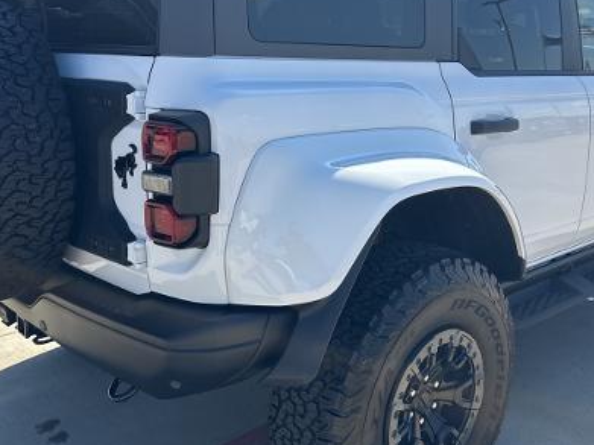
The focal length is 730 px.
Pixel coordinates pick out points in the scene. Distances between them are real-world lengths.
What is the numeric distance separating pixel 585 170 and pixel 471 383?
4.12 feet

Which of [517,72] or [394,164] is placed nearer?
[394,164]

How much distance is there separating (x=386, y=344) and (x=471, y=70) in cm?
112

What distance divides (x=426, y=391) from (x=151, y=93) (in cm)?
127

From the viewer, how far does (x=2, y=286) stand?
2.21 metres

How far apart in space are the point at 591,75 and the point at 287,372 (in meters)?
2.15

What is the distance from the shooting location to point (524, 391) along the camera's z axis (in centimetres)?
337

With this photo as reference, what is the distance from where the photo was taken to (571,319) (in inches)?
168

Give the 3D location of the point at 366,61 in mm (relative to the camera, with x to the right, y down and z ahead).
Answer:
(222, -511, 2289)

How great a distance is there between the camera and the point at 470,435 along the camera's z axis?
8.15 feet

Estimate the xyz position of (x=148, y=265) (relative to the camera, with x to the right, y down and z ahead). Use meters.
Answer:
(-0.42, 0.12, 2.08)

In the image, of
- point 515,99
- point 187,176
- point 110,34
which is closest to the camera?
point 187,176

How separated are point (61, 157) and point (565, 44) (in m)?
2.23

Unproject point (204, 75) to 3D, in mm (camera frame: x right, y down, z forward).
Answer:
(-241, -385, 1900)

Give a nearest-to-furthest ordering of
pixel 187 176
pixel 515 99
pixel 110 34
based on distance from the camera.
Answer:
pixel 187 176 < pixel 110 34 < pixel 515 99

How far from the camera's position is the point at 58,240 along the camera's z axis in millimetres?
2202

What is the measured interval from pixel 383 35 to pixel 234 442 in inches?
67.2

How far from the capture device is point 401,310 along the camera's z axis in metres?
2.16

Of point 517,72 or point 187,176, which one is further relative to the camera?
point 517,72

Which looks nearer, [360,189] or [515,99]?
[360,189]

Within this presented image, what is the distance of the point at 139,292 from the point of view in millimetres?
2157

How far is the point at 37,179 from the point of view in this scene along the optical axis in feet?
6.82

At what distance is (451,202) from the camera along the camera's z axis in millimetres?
2635
